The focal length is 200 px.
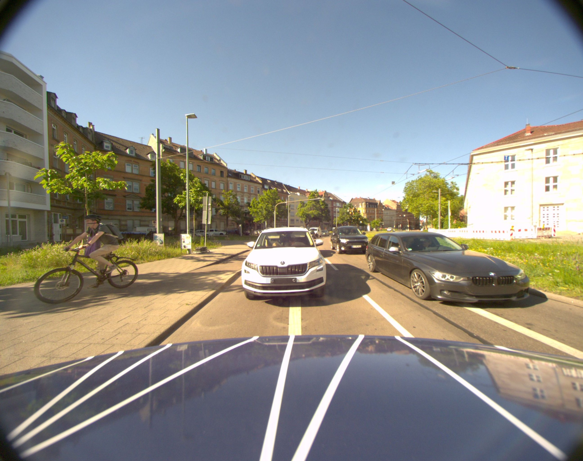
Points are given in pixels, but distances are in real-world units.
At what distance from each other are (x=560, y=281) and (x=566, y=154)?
118 feet

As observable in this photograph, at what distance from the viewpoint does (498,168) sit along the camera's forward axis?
29.0m

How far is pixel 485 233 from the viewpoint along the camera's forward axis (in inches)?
817

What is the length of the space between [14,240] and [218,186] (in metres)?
36.6

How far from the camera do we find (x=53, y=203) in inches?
969

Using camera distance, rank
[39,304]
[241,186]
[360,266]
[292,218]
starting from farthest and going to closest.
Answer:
[292,218] > [241,186] > [360,266] > [39,304]

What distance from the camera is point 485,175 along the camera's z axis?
29.8m

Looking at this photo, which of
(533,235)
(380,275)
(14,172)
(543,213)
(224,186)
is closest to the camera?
(380,275)

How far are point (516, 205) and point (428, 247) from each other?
3485 cm

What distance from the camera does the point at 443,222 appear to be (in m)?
41.1

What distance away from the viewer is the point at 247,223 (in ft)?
242

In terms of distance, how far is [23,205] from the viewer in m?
20.6

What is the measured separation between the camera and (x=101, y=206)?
118 feet

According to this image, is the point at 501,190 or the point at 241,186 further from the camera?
the point at 241,186

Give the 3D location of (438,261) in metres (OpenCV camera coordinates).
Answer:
(3.22, 0.63, 4.54)

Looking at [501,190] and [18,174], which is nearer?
[18,174]

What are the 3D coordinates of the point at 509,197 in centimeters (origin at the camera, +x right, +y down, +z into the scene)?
(2996, -494, 2835)

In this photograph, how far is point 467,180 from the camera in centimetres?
4812

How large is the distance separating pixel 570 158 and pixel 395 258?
38.3 metres

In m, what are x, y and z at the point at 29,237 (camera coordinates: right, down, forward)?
(-29.34, 0.49, 22.81)

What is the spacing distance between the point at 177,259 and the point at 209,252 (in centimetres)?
351

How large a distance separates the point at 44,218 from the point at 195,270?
28697 mm

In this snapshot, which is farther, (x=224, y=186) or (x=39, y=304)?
(x=224, y=186)
